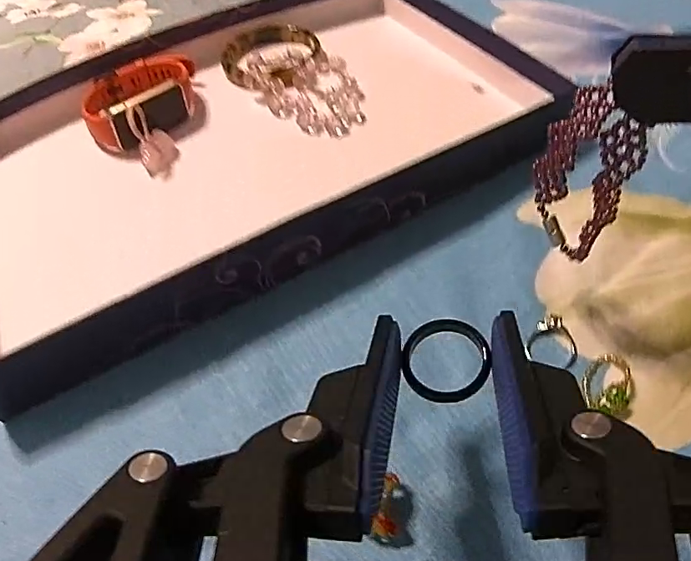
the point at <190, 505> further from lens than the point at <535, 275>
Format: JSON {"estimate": false}
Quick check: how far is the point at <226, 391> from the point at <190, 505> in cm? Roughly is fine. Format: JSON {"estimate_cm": 10}
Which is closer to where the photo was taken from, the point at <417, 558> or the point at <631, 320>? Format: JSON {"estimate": "point at <417, 558>"}
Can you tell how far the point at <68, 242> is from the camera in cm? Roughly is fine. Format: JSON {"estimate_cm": 22}
